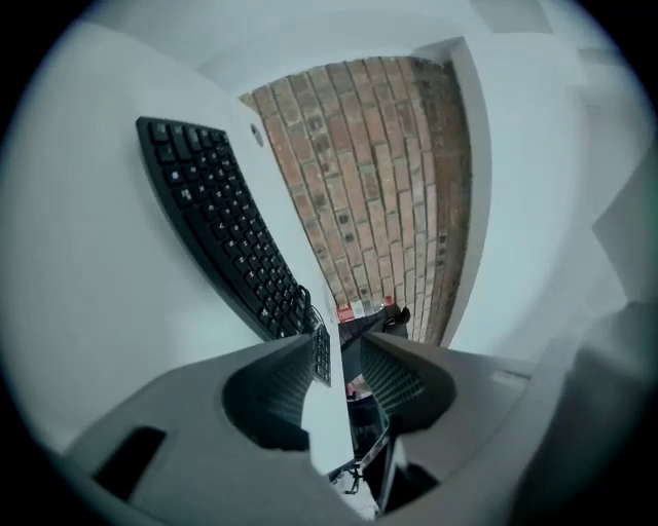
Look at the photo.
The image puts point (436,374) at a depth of 3.8cm.
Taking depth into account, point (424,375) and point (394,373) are 1.9cm apart.
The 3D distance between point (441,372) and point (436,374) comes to 0.2cm.
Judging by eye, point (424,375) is 4.2cm from the camera.
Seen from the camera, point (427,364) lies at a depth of 4.4cm.
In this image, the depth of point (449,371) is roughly 3.5cm.
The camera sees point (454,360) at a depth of 4.0cm.
